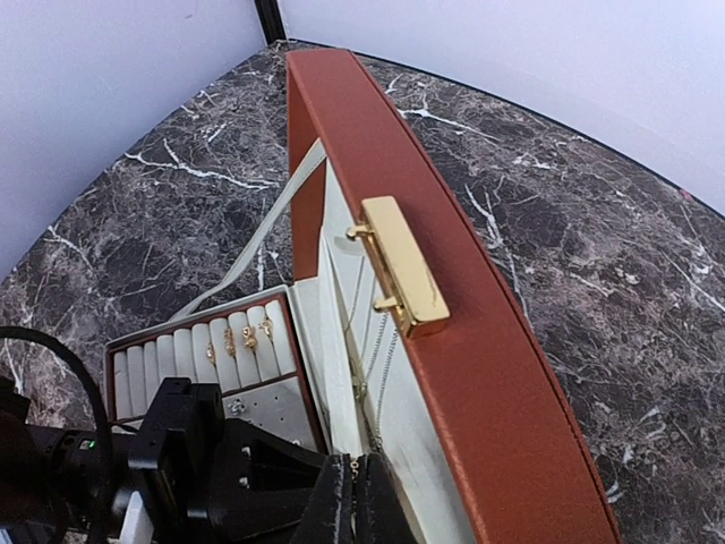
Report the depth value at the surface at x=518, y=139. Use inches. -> 16.2 inches.
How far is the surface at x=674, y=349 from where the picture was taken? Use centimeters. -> 26.3 centimeters or so.
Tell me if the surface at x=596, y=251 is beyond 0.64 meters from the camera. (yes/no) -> no
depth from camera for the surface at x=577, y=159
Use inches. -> Approximately 15.2 inches.
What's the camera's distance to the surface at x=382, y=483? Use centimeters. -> Depth: 7.6 centimeters.
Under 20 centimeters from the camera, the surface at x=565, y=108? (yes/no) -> no
